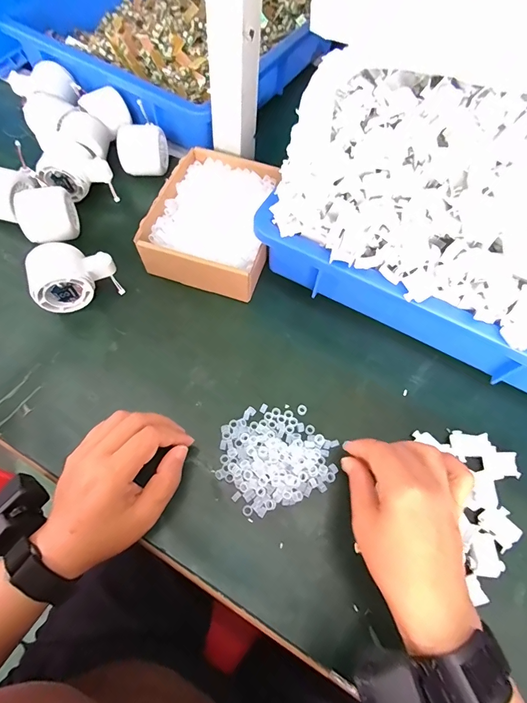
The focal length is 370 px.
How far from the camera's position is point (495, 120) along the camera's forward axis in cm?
32.2

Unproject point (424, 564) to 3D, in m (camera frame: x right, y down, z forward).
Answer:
(0.105, 0.139, 0.245)

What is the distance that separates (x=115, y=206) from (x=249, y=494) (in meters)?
0.411

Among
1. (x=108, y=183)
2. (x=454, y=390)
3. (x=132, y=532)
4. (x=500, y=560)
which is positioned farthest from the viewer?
(x=108, y=183)

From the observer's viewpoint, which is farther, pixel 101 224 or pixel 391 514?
pixel 101 224

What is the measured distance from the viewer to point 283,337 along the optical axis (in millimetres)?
418

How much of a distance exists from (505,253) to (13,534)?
0.461 metres

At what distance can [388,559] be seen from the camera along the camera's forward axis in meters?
0.254

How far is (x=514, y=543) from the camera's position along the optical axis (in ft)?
1.085

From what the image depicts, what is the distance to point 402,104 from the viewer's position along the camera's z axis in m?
0.343

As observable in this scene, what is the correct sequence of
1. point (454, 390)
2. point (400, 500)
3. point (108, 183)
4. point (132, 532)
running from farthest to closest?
point (108, 183), point (454, 390), point (132, 532), point (400, 500)

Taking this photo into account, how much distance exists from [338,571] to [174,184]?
44.3 centimetres

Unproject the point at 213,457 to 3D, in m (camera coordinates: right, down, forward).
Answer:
(-0.047, 0.099, 0.351)

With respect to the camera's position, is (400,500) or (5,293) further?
(5,293)

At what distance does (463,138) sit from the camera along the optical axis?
0.325m

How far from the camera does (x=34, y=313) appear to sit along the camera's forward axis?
1.350 ft

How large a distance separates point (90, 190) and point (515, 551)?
608 mm

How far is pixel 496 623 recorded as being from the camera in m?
0.310

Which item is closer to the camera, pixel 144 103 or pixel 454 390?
pixel 454 390

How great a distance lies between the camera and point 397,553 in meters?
0.251

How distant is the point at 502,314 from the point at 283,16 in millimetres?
652

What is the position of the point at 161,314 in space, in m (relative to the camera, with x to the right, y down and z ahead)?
(-0.115, -0.042, 0.423)

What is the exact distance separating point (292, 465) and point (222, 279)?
215mm
